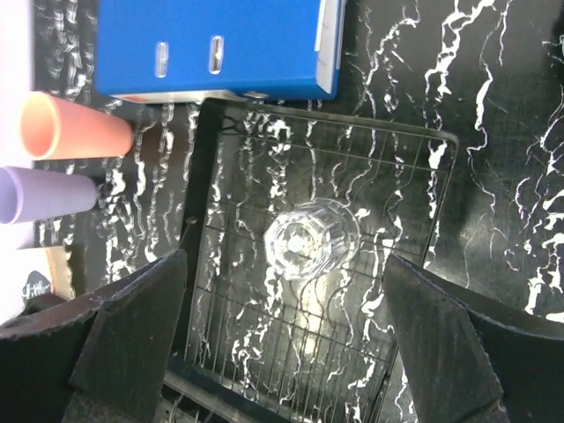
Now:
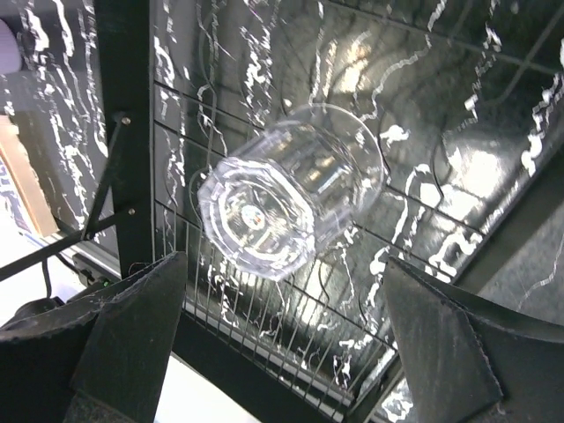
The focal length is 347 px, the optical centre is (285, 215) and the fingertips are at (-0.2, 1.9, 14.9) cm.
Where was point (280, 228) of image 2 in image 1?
[310, 247]
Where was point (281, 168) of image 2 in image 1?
[311, 214]
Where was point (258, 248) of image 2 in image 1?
[298, 266]
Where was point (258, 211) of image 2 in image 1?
[298, 240]
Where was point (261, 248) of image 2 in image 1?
[300, 265]
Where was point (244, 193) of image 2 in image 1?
[291, 231]
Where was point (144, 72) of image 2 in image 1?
[206, 194]
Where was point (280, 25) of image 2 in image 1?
[290, 164]
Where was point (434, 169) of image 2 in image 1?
[388, 229]
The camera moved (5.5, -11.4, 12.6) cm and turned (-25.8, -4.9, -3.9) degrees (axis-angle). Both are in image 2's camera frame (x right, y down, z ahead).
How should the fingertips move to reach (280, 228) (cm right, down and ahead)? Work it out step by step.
Same point in image 1: (310, 247)
Lens distortion: small
Without the rotation = (310, 247) rotated by (25.8, 4.9, 3.9) degrees = (346, 87)
Disparity in y = 87 - 228 = -141 px
Pixels from centre = 87 - 215 = -128 px
Depth = (focal length * move down - pixels from centre * move ahead) / disparity = (347 * (-11.4) - (-128) * 12.6) / (-141) = (-3955.8 - (-1612.8)) / (-141) = -2343 / (-141) = 16.6 cm
Right of the camera = (x - centre x) * depth / focal length = (280 - 285) * 16.6 / 347 = -0.2 cm
Down from the camera = (y - centre y) * depth / focal length = (228 - 215) * 16.6 / 347 = 0.6 cm
Offset = (right, down, depth) - fingertips = (-0.2, 0.6, 16.6) - (-0.2, 1.9, 14.9) = (0.0, -1.3, 1.7) cm
If I closed now, would that point be between the fingertips? no
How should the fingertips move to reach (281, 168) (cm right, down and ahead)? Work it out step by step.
Same point in image 1: (311, 214)
Lens distortion: small
Without the rotation = (311, 214) rotated by (25.8, 4.9, 3.9) degrees = (352, 48)
Disparity in y = 48 - 168 = -120 px
Pixels from centre = 48 - 215 = -167 px
Depth = (focal length * move down - pixels from centre * move ahead) / disparity = (347 * (-11.4) - (-167) * 12.6) / (-120) = (-3955.8 - (-2104.2)) / (-120) = -1851.6 / (-120) = 15.4 cm
Right of the camera = (x - centre x) * depth / focal length = (281 - 285) * 15.4 / 347 = -0.2 cm
Down from the camera = (y - centre y) * depth / focal length = (168 - 215) * 15.4 / 347 = -2.1 cm
Offset = (right, down, depth) - fingertips = (-0.2, -2.1, 15.4) - (-0.2, 1.9, 14.9) = (0.0, -4.0, 0.5) cm
If I closed now, would that point be between the fingertips? no
